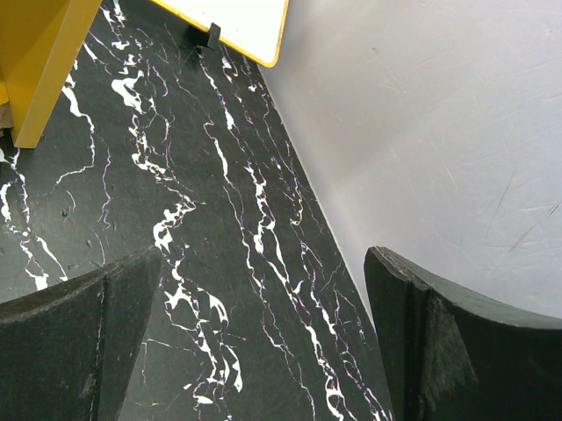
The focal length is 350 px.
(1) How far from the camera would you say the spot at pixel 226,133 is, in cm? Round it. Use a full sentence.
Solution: Measured from the camera, the spot at pixel 226,133 is 40 cm away.
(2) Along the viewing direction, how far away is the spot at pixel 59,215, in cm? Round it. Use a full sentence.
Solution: The distance from the camera to the spot at pixel 59,215 is 23 cm.
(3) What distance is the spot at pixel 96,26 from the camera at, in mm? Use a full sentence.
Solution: The spot at pixel 96,26 is at a depth of 336 mm.
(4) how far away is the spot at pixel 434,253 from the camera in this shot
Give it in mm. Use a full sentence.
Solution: Looking through the camera, the spot at pixel 434,253 is about 422 mm away.
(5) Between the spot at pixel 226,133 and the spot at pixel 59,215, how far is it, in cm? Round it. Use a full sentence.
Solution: The direct distance between the spot at pixel 59,215 and the spot at pixel 226,133 works out to 21 cm.
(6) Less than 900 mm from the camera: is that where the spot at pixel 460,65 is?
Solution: Yes
